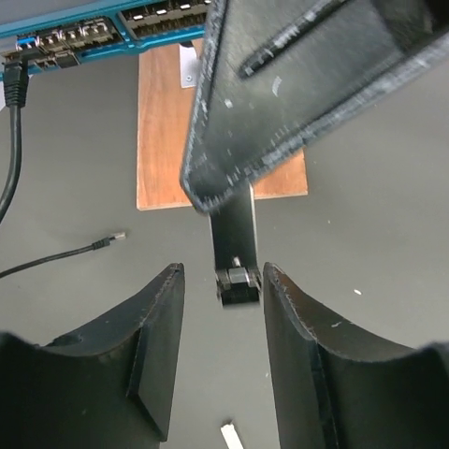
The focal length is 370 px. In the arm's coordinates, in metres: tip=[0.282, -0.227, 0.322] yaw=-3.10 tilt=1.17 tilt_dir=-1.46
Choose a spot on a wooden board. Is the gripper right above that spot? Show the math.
Wooden board: pixel (164, 103)
Spot straight below the gripper: (268, 315)
Gap right in the picture ≈ -0.133 m
Gap up in the picture ≈ 0.292 m
Picture right, in the arm's axes = (cos(yaw), sin(yaw)) = (cos(-3.10), sin(-3.10)) = (-0.999, -0.042)
Picture up, in the arm's axes = (-sin(yaw), cos(yaw)) = (0.042, -0.999)
Move = gap right × picture right + gap up × picture up = -0.133 × (-0.999, -0.042) + 0.292 × (0.042, -0.999) = (0.145, -0.286) m
Goal = tip + move = (0.282, -0.227) + (0.145, -0.286) = (0.427, -0.513) m
Length of the move = √(0.145² + (-0.286)²) = 0.321 m
Lined up (within 0.02 m)? 0.321 ≥ 0.02, so no
